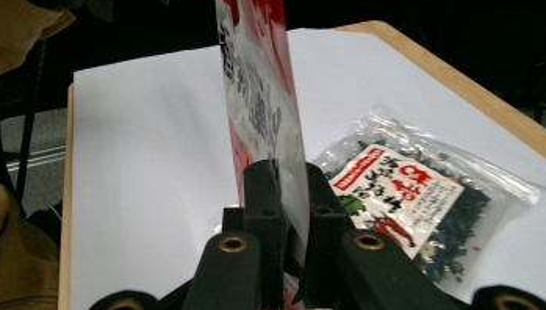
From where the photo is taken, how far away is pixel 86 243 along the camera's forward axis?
30.7cm

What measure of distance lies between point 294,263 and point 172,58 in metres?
0.525

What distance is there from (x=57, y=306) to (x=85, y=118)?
9.71 inches

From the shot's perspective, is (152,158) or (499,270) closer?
(499,270)

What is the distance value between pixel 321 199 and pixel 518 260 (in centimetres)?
30.7

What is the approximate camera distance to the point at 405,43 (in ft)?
2.078

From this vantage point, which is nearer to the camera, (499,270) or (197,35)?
(499,270)

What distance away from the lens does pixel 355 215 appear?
0.303m

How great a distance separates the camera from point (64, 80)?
1.258m

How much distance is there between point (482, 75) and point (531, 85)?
0.575ft

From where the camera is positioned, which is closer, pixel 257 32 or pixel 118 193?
pixel 257 32

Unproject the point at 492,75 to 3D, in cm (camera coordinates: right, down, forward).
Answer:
(93.6, -33.8, 152.8)

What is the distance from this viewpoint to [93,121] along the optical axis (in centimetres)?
43.5

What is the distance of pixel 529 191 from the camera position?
0.353 meters

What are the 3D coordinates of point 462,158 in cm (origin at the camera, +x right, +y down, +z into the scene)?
(20.1, 0.5, 37.6)

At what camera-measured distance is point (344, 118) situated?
1.459 feet

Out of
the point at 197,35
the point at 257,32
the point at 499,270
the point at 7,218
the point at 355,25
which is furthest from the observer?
the point at 197,35

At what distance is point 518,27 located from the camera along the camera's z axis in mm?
1372

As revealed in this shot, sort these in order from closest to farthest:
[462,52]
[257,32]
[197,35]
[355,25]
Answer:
1. [257,32]
2. [355,25]
3. [197,35]
4. [462,52]

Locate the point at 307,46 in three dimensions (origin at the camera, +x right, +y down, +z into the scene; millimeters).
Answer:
(57, -183, 582)

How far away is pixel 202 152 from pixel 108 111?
0.161m

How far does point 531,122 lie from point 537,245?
0.222 m

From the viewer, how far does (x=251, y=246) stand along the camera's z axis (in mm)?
70
